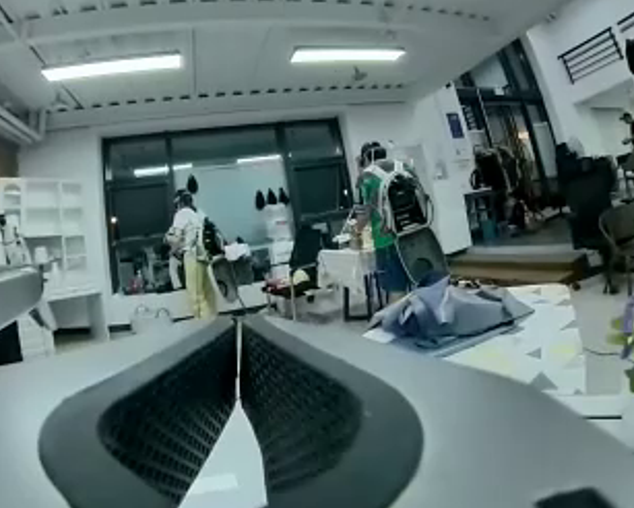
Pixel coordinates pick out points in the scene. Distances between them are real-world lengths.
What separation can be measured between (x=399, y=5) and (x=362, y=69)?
4.100ft

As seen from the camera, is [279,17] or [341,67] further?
[341,67]

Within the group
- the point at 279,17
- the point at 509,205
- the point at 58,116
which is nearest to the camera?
the point at 279,17

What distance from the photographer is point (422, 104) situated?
4.672 m

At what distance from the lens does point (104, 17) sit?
1467mm

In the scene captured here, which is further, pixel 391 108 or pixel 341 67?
pixel 391 108

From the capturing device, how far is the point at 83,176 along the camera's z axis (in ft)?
9.997

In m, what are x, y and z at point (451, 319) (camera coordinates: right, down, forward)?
(0.389, 0.197, 0.936)

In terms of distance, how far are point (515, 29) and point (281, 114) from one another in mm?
3149

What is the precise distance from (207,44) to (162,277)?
9.380 ft

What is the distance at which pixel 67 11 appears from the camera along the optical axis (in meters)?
1.336

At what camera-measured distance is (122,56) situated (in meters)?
1.726

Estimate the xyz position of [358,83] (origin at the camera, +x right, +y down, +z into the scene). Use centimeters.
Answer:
(68.2, -237.3, 405.5)

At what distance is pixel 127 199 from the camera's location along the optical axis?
3509mm

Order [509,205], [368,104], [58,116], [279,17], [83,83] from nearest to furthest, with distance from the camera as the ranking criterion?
[279,17], [83,83], [58,116], [368,104], [509,205]

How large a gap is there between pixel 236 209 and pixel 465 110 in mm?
4329

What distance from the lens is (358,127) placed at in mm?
4280

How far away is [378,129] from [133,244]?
3810mm

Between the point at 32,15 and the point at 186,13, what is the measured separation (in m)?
1.263

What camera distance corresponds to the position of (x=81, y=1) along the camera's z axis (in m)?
1.303

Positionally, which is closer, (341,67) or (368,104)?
(341,67)

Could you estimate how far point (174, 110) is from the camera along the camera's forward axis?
3362mm

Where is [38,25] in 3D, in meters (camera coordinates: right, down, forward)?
(-2.021, -1.576, 1.273)
